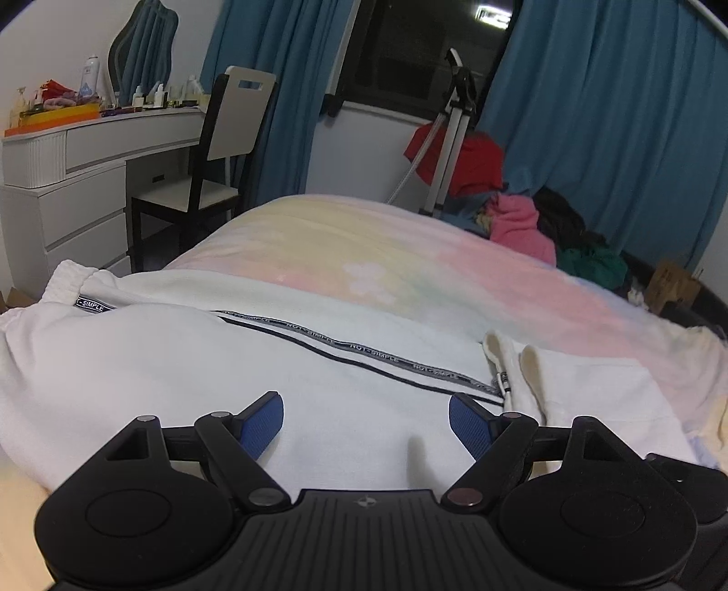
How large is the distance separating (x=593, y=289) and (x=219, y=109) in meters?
1.236

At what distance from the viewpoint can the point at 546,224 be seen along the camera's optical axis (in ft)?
4.426

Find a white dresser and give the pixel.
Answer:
(68, 182)

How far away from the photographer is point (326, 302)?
12.60 inches

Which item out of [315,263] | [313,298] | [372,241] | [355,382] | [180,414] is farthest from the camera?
[372,241]

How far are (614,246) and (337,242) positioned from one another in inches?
69.37

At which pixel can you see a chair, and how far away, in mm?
[228, 150], 1118 mm

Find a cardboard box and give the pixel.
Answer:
[671,287]

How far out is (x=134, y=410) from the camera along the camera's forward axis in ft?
0.524

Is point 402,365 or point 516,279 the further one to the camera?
point 516,279

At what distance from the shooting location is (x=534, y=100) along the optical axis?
124.3 cm

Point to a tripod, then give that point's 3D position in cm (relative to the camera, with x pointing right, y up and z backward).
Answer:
(451, 127), at (28.2, 65.2, -101.7)

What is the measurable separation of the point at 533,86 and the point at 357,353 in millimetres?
1681

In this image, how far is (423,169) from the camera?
52.63 inches

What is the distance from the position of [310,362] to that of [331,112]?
172.8cm

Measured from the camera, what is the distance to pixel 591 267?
115.3 cm

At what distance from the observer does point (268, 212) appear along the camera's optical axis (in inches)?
21.82

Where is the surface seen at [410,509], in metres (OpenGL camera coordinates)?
(0.008, -0.037, -0.058)

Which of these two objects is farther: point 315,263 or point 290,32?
point 290,32

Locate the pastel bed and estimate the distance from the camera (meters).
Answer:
(410, 264), 0.492 meters

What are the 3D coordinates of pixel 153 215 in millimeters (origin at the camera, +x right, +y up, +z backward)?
(-887, 422, -1153)

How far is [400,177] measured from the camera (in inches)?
66.85
